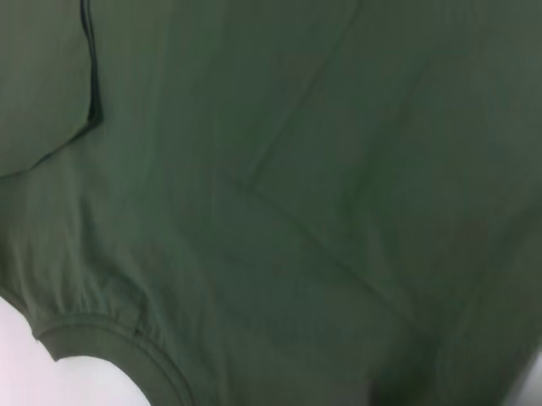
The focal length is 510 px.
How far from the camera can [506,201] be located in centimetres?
18.8

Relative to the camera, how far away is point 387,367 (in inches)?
8.36

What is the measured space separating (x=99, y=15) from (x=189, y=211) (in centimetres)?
16.8

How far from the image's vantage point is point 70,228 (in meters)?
0.358

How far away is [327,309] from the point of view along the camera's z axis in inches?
9.08

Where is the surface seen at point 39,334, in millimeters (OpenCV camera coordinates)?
(-169, 93, 369)

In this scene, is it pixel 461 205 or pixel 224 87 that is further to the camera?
pixel 224 87

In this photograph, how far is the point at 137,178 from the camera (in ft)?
1.051

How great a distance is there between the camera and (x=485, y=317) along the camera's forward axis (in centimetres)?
19.0

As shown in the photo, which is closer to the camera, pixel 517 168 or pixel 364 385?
pixel 517 168

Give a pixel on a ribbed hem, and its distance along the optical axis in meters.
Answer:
[101,325], 0.329 meters

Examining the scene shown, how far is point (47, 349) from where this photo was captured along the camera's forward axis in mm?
366

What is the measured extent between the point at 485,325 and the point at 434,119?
81mm

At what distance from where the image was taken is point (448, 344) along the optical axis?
0.198m

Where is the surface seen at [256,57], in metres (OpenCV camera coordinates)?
(-0.010, -0.077, 0.267)

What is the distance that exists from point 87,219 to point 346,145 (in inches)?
7.89

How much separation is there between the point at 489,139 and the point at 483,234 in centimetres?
3.5

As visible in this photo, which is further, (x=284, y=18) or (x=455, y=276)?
(x=284, y=18)
